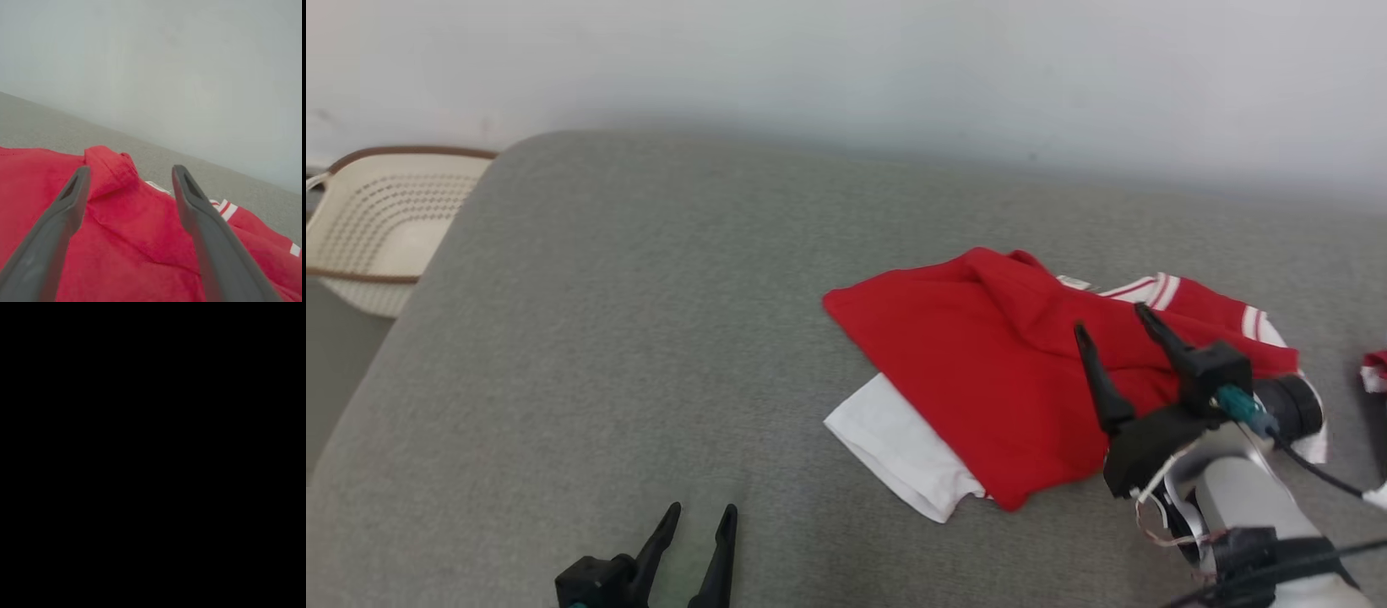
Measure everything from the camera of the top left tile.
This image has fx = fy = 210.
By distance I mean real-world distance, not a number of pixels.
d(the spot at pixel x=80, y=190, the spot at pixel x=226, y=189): 23.4 cm
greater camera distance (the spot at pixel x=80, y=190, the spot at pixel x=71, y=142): the spot at pixel x=71, y=142
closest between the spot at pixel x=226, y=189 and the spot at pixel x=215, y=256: the spot at pixel x=215, y=256
